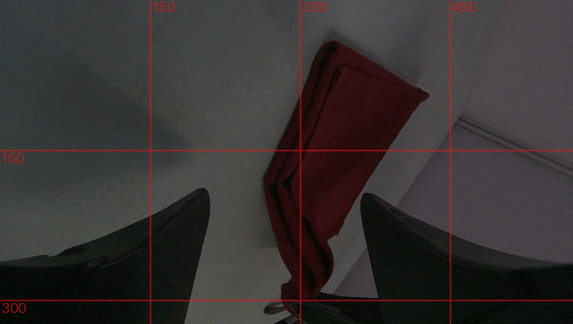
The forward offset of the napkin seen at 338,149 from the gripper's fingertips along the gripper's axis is 98 millimeters.
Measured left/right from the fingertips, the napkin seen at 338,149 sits 49 millimeters right.
